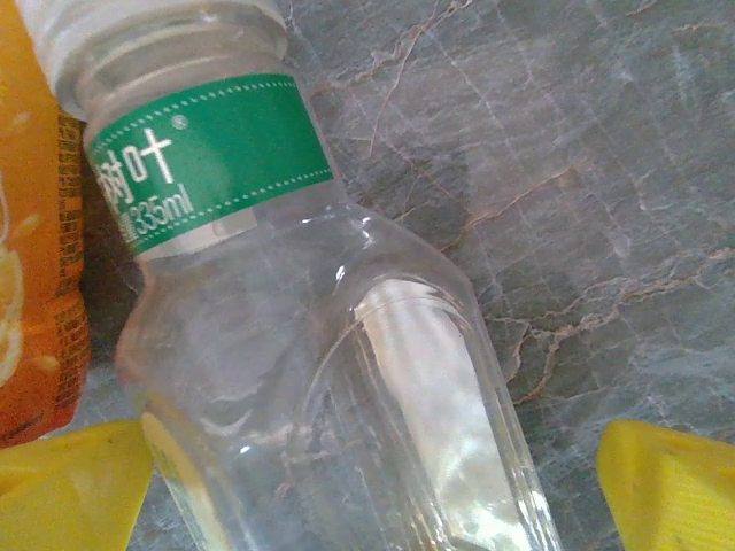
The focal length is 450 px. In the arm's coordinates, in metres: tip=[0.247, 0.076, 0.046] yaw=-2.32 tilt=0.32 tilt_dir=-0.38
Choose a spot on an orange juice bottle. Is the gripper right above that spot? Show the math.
Orange juice bottle: at (35, 230)
Going straight down, the gripper lands at: (386, 381)
Error right in the picture ≈ -0.071 m
Error up in the picture ≈ 0.044 m
Picture right, in the arm's axes = (cos(yaw), sin(yaw)) = (cos(-2.32), sin(-2.32)) = (-0.681, -0.732)
Picture up, in the arm's axes = (-sin(yaw), cos(yaw)) = (0.732, -0.681)
Move = error right * picture right + error up * picture up = -0.071 * (-0.681, -0.732) + 0.044 * (0.732, -0.681) = (0.081, 0.022) m
New position = tip + move = (0.247, 0.076) + (0.081, 0.022) = (0.328, 0.098) m
Length of the move = sqrt(0.081^2 + 0.022^2) = 0.084 m
Lined up (within 0.02 m)? 0.084 >= 0.02, so no
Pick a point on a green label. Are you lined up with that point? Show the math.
Green label: at (236, 149)
Going straight down, the gripper lands at: (386, 381)
Error right in the picture ≈ -0.025 m
Error up in the picture ≈ 0.059 m
Picture right, in the arm's axes = (cos(yaw), sin(yaw)) = (cos(-2.32), sin(-2.32)) = (-0.681, -0.732)
Picture up, in the arm's axes = (-sin(yaw), cos(yaw)) = (0.732, -0.681)
Move = error right * picture right + error up * picture up = -0.025 * (-0.681, -0.732) + 0.059 * (0.732, -0.681) = (0.060, -0.022) m
New position = tip + move = (0.247, 0.076) + (0.060, -0.022) = (0.307, 0.054) m
Length of the move = sqrt(0.060^2 + (-0.022)^2) = 0.064 m
Lined up (within 0.02 m)? 0.064 >= 0.02, so no
